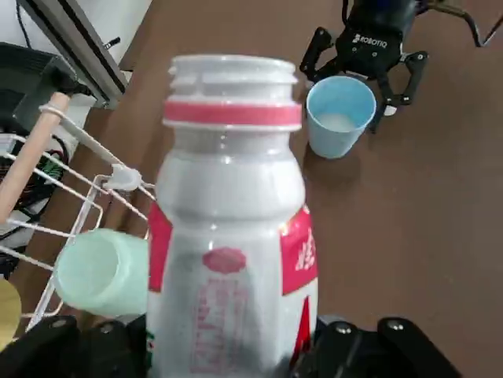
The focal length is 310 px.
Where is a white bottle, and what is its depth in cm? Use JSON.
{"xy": [233, 285], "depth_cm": 7.9}
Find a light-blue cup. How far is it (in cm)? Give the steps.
Position in the image: (343, 96)
Endpoints: (341, 76), (341, 157)
Apparent size = 157 − 76 = 81 px
Real size ≈ 9.8 cm
Distance = focal length × real size / apparent size = 310 × 9.8 / 81 = 37.5 cm
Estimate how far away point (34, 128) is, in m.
0.239
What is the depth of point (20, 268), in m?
0.381
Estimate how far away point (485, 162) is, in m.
0.391
